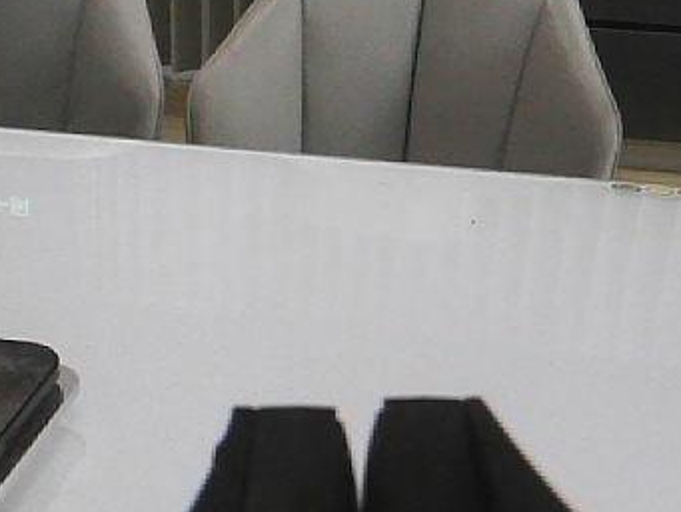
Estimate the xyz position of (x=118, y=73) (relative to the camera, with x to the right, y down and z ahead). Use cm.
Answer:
(-25.1, -20.7, 110.4)

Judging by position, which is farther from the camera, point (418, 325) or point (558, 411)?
point (418, 325)

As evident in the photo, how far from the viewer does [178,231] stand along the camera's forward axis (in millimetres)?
714

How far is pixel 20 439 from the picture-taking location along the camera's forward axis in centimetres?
41.4

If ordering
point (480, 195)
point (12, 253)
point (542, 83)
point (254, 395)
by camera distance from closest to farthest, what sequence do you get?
point (254, 395), point (12, 253), point (480, 195), point (542, 83)

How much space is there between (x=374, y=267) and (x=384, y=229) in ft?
0.239

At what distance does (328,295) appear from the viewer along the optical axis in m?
0.629

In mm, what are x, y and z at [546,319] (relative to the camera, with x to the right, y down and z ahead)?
(128, 39, 614)

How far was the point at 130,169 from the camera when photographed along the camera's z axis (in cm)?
83.3

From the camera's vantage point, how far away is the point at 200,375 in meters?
0.529

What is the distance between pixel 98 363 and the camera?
533 millimetres

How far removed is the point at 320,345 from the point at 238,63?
612 mm

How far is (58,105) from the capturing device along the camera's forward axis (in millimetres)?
1172

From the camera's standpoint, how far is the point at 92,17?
1.135 meters

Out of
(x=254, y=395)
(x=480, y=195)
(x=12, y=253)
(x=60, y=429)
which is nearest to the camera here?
(x=60, y=429)

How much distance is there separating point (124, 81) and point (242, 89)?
132 millimetres

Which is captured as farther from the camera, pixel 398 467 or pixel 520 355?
pixel 520 355

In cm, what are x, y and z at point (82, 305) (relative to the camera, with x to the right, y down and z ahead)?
(-15.6, 2.9, 59.8)

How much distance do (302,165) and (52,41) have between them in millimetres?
465

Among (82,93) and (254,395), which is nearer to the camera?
(254,395)

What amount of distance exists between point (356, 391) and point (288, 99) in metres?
0.677

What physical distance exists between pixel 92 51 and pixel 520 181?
1.801ft

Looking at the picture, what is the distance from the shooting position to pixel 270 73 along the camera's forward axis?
44.45 inches
